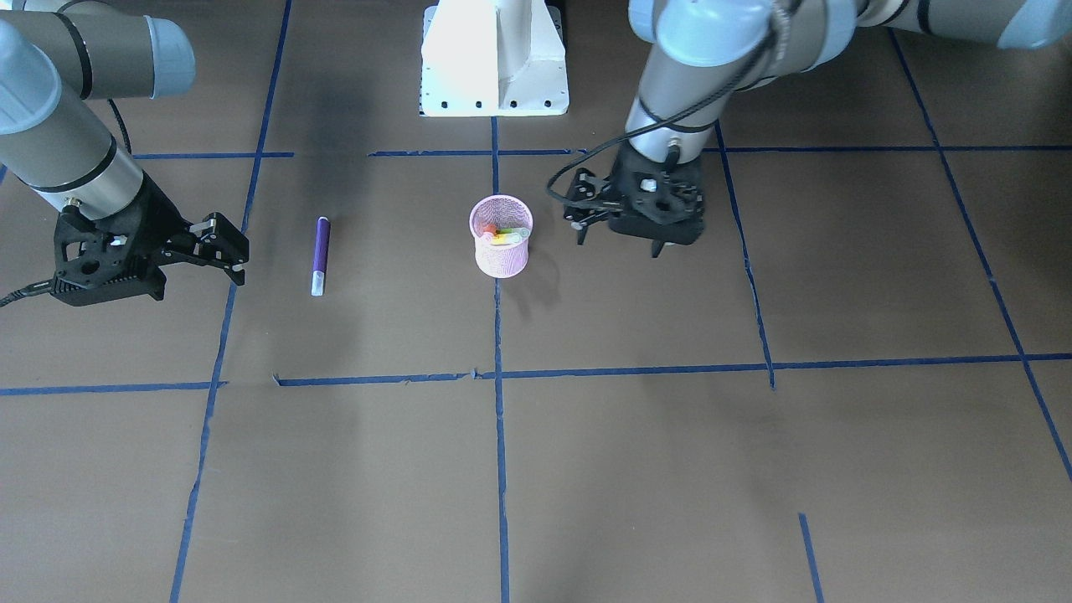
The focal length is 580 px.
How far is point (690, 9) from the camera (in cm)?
42.6
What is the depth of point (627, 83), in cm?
107.4
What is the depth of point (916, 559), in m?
0.76
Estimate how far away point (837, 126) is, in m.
1.06
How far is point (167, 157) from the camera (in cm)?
96.3
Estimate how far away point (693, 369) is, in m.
0.85
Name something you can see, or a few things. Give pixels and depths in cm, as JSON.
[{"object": "purple highlighter pen", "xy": [321, 263], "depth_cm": 88.1}]
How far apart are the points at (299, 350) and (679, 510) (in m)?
0.58
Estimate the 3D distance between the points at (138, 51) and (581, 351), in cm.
62.0
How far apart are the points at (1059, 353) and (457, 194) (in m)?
0.97
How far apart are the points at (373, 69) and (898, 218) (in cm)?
96.1
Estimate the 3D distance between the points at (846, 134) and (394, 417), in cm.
92.7
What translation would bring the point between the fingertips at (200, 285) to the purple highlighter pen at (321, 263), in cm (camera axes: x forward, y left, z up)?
21.2, -6.0, 4.1
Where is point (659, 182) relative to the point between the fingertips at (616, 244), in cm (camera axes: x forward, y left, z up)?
-14.6, -2.1, 4.4
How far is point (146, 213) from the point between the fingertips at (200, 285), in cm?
15.7
